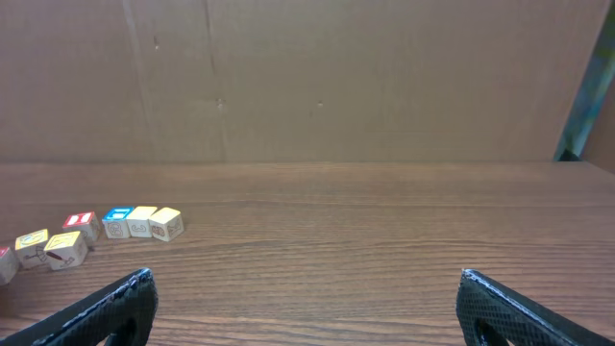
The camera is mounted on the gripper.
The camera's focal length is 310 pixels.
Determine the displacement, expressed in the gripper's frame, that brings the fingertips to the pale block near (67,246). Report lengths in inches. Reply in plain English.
The TCP reaches the pale block near (67,246) after a tool-frame translation of 10.8 in to the left, 6.1 in down and 8.4 in forward.
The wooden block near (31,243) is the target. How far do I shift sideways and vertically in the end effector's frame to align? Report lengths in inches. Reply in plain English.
To line the gripper up with the wooden block near (31,243) in its own frame, it should move 12.5 in to the left and 6.0 in down.
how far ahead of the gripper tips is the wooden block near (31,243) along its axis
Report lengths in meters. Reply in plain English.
The forward distance from the fingertips along the gripper's axis to the wooden block near (31,243) is 0.217 m.
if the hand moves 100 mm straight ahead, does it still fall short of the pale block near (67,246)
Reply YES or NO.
YES
